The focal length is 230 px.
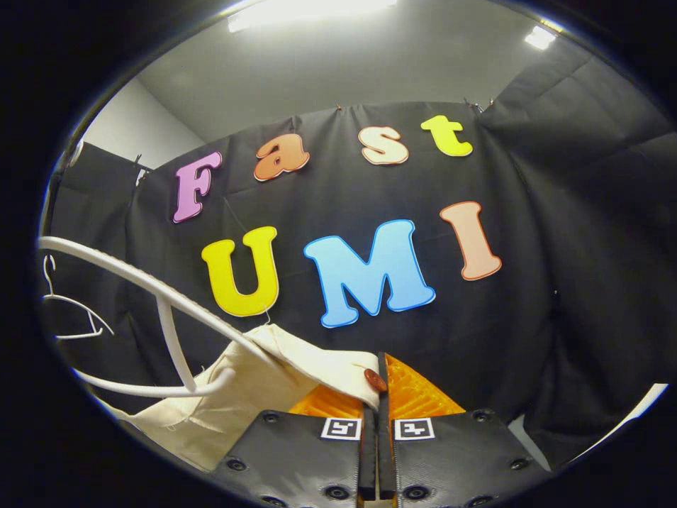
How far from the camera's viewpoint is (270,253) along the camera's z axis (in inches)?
25.44

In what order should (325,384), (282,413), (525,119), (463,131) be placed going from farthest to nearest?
(463,131), (525,119), (325,384), (282,413)

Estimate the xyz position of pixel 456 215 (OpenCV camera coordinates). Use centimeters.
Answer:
(38.2, -14.8, 65.8)

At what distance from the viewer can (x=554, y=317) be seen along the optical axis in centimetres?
52.9

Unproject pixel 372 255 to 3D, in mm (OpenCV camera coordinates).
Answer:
(95, 3, 629)

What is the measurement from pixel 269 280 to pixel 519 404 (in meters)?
1.220

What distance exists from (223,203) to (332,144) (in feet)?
1.431

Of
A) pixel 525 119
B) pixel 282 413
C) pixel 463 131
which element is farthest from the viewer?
pixel 463 131

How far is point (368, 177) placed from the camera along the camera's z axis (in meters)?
0.676

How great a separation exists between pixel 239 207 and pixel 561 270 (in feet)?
3.685

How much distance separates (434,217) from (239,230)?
2.036ft

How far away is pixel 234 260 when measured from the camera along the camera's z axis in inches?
25.79

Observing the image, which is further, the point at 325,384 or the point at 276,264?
the point at 276,264

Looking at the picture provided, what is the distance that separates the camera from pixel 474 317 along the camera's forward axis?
2.017 feet

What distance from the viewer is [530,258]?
0.585 m

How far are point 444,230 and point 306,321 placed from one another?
0.524 m

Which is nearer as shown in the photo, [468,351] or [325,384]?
[325,384]

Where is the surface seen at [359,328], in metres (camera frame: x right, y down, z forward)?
(0.054, 0.234, 0.598)

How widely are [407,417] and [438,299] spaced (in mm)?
627

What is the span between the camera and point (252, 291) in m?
0.638

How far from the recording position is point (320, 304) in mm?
619

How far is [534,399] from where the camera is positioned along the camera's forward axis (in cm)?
52.0

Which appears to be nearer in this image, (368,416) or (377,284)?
(368,416)
